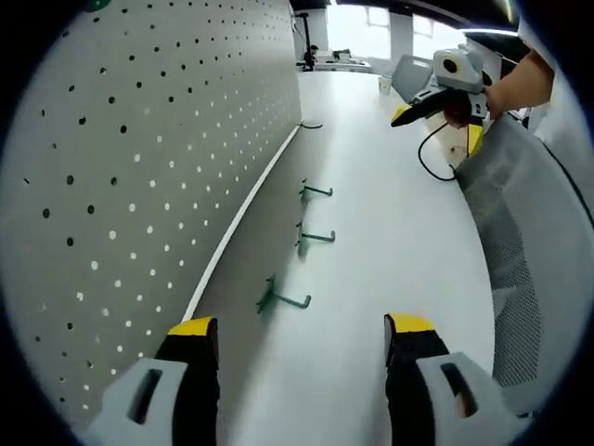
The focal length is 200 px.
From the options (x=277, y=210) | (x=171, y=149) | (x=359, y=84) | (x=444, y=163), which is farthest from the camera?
(x=359, y=84)

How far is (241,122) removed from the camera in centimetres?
22.1

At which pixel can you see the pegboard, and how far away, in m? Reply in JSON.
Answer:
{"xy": [139, 167], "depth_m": 0.103}

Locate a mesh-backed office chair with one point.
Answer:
(520,242)

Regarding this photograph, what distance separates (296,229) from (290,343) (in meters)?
0.13

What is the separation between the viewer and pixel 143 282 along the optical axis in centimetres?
11.7

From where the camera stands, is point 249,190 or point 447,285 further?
point 249,190

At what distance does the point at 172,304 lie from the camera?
0.495 feet

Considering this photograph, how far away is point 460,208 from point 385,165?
0.505 feet

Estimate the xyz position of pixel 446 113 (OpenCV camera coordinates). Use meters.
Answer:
(0.240, -0.185, 0.211)

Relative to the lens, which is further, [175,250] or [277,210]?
[277,210]

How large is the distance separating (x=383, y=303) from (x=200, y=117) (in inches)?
10.08

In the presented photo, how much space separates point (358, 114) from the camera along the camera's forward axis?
19.39 inches

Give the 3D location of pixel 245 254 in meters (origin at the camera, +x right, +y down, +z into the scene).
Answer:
(-0.064, 0.032, 0.224)

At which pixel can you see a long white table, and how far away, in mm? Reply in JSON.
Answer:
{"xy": [390, 214], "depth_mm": 243}

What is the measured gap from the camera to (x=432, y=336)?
6.7cm

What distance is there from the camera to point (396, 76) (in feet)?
2.78

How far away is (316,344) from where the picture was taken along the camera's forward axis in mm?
155

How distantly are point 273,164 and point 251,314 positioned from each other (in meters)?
0.26

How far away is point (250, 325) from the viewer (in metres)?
0.17
